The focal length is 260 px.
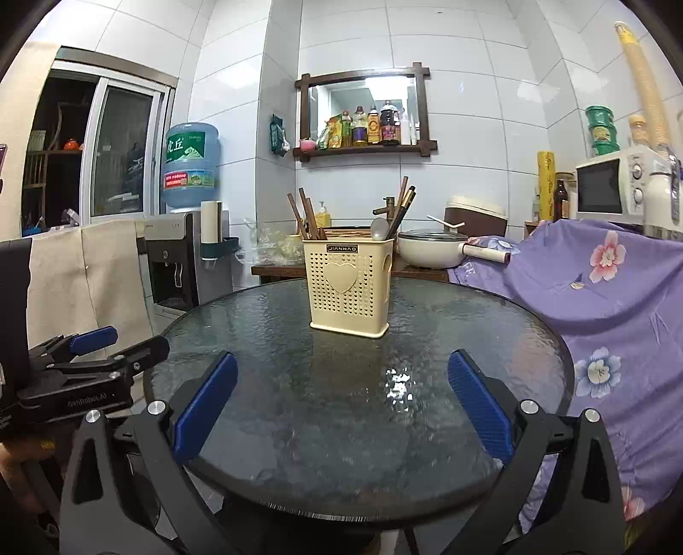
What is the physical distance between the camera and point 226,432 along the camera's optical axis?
0.677ft

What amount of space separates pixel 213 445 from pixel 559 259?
1.052 meters

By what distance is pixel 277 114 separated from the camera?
3.785ft

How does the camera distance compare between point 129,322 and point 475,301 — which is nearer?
point 475,301

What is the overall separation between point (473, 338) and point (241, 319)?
44.1 centimetres

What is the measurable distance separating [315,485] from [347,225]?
1332 millimetres

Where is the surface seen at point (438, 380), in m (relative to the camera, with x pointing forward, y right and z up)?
(0.293, 0.121, -0.130)

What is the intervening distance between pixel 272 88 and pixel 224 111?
10.53 inches

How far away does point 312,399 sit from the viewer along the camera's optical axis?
0.270 meters

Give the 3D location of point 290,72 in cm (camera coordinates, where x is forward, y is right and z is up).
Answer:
(119.2, -30.1, 120.6)

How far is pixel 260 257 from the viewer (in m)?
1.090

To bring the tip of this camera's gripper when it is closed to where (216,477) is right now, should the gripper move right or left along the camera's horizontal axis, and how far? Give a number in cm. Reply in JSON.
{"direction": "left", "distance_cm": 10.1}

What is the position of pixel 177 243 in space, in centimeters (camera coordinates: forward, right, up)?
(90.5, -65.7, 13.2)

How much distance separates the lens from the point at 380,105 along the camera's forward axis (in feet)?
3.992

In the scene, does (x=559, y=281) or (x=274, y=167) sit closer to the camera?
(x=559, y=281)

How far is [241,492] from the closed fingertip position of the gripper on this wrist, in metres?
0.149

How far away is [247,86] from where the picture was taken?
97.3 cm

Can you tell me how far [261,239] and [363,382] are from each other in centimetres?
94.0

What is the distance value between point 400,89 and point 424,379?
1.466 m

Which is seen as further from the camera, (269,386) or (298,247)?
(298,247)

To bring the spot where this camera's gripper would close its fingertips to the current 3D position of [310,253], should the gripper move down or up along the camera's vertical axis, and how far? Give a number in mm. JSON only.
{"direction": "up", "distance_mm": 74}

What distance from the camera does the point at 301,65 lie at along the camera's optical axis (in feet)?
4.122

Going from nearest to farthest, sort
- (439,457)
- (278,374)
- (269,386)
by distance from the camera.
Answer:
1. (439,457)
2. (269,386)
3. (278,374)

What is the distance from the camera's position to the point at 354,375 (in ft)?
1.035

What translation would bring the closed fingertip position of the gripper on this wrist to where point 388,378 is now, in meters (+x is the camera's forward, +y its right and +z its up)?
(0.179, 0.058, -0.092)

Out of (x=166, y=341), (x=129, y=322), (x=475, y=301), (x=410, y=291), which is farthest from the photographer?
(x=129, y=322)

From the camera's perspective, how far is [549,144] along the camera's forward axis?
979mm
